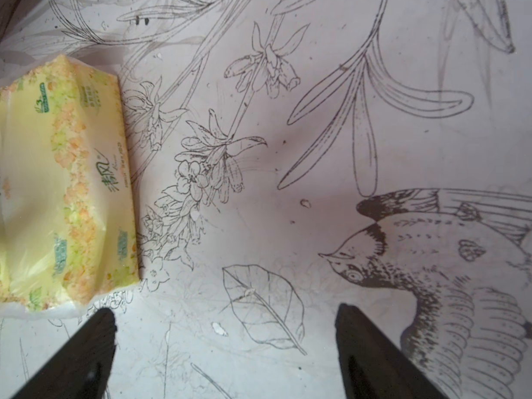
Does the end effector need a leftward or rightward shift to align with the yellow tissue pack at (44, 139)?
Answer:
left
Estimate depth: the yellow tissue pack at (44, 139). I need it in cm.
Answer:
about 15.6 centimeters
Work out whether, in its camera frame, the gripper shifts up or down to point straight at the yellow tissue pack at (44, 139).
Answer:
up
